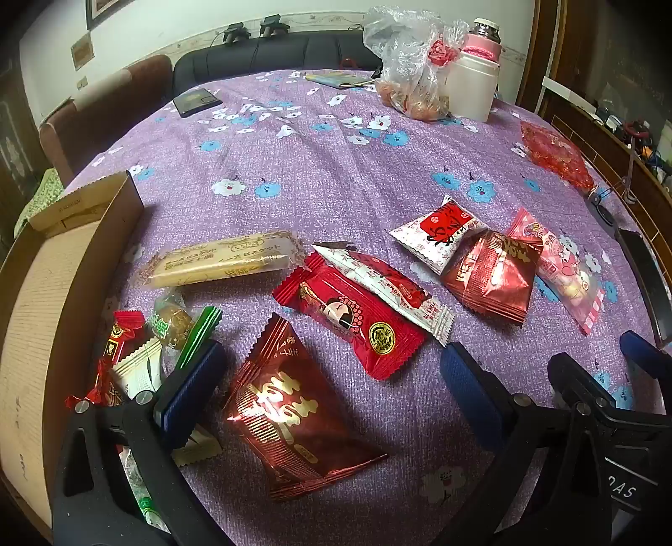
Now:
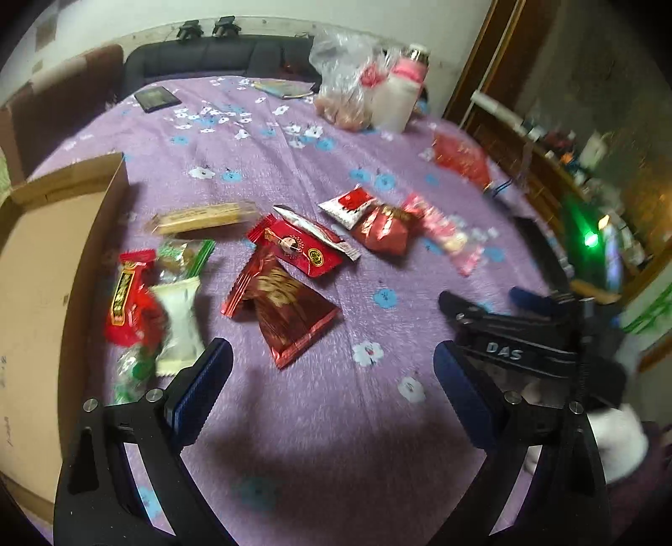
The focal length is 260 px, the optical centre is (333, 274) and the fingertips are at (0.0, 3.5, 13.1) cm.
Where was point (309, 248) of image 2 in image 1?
[372, 322]
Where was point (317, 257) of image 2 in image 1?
[384, 338]
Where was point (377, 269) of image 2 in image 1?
[477, 340]
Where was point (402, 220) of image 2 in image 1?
[519, 262]
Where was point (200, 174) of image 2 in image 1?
[224, 189]
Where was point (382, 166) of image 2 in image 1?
[475, 168]
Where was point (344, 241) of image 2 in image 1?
[429, 297]
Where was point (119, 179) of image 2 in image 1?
[124, 204]
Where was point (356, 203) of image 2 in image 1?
[448, 229]
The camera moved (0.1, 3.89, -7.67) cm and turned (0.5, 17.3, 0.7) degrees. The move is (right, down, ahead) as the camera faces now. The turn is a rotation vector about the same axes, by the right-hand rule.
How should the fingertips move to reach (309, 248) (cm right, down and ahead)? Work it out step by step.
Match in image 1: (372, 322)
Lens distortion: small
Corrected for the turn = (372, 322) rotated by (-0.5, -17.3, -0.7) degrees = (293, 324)
Parallax in y = 324 − 248 = 76 px
Pixels from centre = 324 − 274 = 50 px
Depth = (focal length × move down − pixels from centre × move ahead) ÷ parallax = (260 × 3.89 − 50 × (-7.67)) ÷ 76 = (1011.4 − (-383.5)) ÷ 76 = 1394.9 ÷ 76 = 18.4 cm
Right of the camera = (x − centre x) × depth ÷ focal length = (309 − 333) × 18.4 ÷ 260 = -1.7 cm
Down from the camera = (y − centre y) × depth ÷ focal length = (248 − 274) × 18.4 ÷ 260 = -1.8 cm
Offset = (right, down, depth) − fingertips = (-1.7, -1.8, 18.4) − (0.0, 3.5, 13.1) = (-1.7, -5.3, 5.3) cm
Between the fingers? no
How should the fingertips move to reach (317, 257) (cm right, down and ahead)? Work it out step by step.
Match in image 1: (384, 338)
Lens distortion: small
Corrected for the turn = (384, 338) rotated by (-0.5, -17.3, -0.7) degrees = (306, 339)
Parallax in y = 339 − 257 = 82 px
Pixels from centre = 339 − 274 = 65 px
Depth = (focal length × move down − pixels from centre × move ahead) ÷ parallax = (260 × 3.89 − 65 × (-7.67)) ÷ 82 = (1011.4 − (-498.55)) ÷ 82 = 1509.95 ÷ 82 = 18.4 cm
Right of the camera = (x − centre x) × depth ÷ focal length = (317 − 333) × 18.4 ÷ 260 = -1.1 cm
Down from the camera = (y − centre y) × depth ÷ focal length = (257 − 274) × 18.4 ÷ 260 = -1.2 cm
Offset = (right, down, depth) − fingertips = (-1.1, -1.2, 18.4) − (0.0, 3.5, 13.1) = (-1.1, -4.7, 5.3) cm
Between the fingers? no
